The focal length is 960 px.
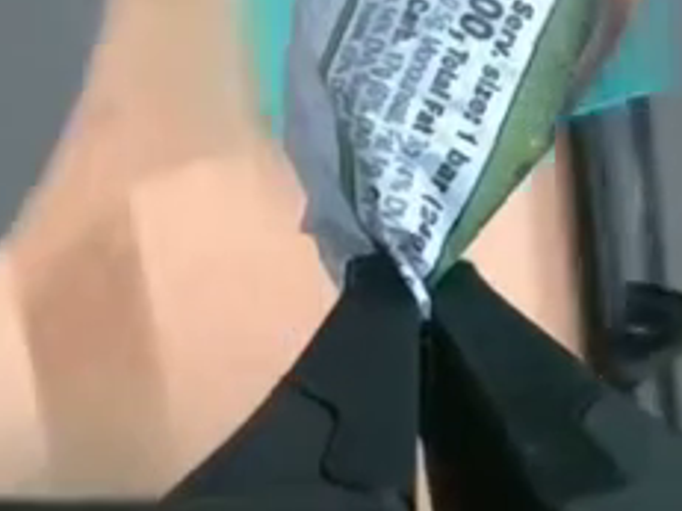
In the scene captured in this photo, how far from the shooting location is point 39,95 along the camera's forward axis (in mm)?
323

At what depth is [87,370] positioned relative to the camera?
353mm

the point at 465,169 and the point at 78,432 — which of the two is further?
the point at 78,432

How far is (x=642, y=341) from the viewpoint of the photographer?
535mm

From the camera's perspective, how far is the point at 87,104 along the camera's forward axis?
0.335 m

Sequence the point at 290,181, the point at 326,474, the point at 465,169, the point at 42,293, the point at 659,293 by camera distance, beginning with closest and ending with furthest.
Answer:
the point at 326,474, the point at 465,169, the point at 42,293, the point at 290,181, the point at 659,293

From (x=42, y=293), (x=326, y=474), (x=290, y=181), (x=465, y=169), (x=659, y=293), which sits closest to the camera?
(x=326, y=474)

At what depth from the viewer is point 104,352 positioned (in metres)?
0.356

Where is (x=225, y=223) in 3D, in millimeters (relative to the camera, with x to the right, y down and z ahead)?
(-47, -14, 380)

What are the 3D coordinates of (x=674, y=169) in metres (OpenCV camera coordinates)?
(0.766, -0.202, 2.187)

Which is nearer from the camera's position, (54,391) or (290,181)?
(54,391)

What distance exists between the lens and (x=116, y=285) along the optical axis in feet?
1.162

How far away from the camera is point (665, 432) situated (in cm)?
6.9

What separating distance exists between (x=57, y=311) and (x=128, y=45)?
0.100 metres

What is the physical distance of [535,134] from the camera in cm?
10.1

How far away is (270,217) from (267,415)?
32.6 centimetres

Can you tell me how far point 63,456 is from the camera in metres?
0.352

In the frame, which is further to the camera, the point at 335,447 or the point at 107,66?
the point at 107,66

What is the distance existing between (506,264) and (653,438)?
1.403 feet

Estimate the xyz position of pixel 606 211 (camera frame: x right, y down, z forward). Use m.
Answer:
(0.144, -0.025, 0.518)

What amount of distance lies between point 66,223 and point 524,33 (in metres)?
0.267

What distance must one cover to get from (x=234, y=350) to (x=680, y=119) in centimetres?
199.0

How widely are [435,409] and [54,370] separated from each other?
0.281m
